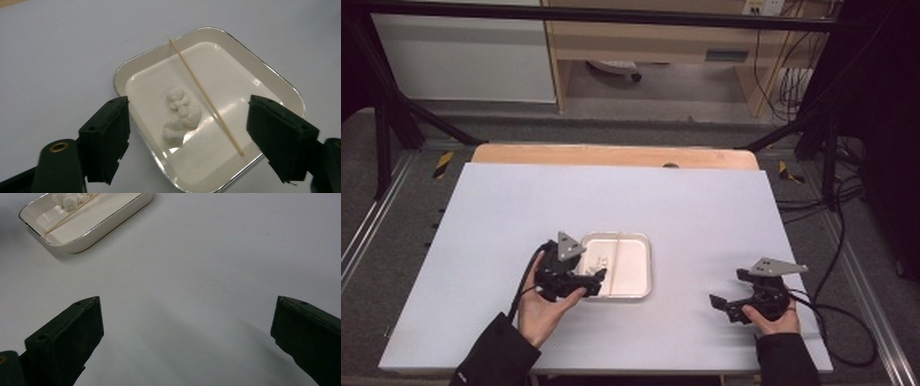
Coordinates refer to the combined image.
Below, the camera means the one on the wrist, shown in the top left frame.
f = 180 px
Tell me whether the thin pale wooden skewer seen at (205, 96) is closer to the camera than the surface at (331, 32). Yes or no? yes
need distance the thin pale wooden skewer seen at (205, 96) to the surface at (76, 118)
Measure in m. 0.134 m
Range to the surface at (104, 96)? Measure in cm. 18.8 cm
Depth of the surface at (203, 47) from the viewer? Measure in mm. 225 mm
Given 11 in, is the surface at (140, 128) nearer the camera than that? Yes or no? yes
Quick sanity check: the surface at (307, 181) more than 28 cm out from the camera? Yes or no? no
